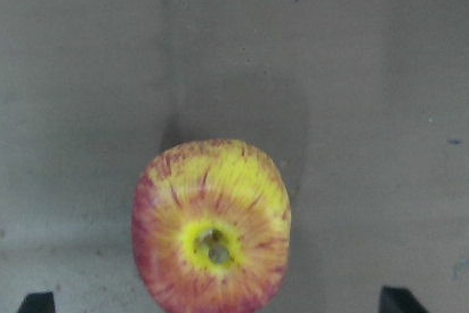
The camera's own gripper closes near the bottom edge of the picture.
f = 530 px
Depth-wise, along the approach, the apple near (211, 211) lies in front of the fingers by 3.3 cm.
